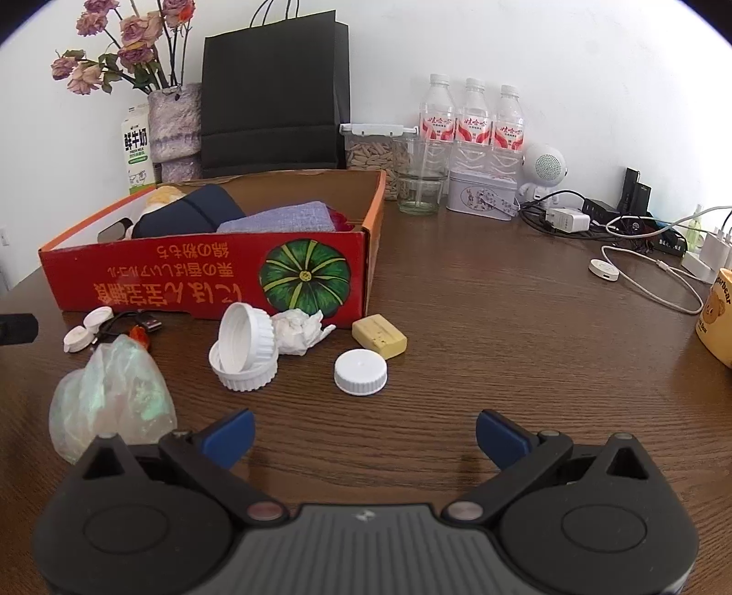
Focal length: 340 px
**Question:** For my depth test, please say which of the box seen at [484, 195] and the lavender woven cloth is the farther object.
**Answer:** the box

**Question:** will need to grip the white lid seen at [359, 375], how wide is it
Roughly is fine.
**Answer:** about 29 mm

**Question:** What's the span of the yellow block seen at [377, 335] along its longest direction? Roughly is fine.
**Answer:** about 34 mm

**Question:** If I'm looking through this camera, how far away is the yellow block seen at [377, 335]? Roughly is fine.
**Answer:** about 210 mm

